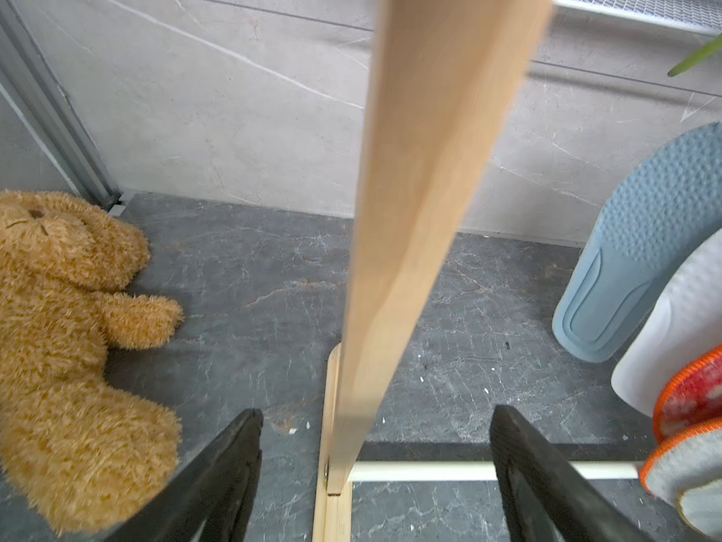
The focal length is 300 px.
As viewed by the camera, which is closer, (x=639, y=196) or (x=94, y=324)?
(x=639, y=196)

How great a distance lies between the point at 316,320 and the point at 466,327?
18.4 cm

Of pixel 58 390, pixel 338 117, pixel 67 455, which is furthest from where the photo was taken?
pixel 338 117

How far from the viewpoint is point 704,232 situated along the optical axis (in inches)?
8.36

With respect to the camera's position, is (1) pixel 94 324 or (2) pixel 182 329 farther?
(2) pixel 182 329

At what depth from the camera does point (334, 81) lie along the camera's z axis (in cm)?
34.0

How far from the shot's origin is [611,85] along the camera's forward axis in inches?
13.03

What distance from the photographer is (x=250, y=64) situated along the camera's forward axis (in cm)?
33.4

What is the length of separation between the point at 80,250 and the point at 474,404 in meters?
0.40

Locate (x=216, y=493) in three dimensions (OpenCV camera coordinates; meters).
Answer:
(-0.034, 0.049, 0.075)

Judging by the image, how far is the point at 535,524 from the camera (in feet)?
0.24

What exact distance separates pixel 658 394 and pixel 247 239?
461 mm

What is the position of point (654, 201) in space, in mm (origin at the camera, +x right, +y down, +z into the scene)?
(236, -52, 227)

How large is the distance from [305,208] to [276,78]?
17.1 cm

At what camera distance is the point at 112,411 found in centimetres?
21.5

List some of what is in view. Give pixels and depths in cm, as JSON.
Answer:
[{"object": "blue-grey insole", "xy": [677, 225], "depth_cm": 22.2}]

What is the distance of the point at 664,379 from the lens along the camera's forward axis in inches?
9.51

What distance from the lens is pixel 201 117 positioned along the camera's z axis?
1.249 ft
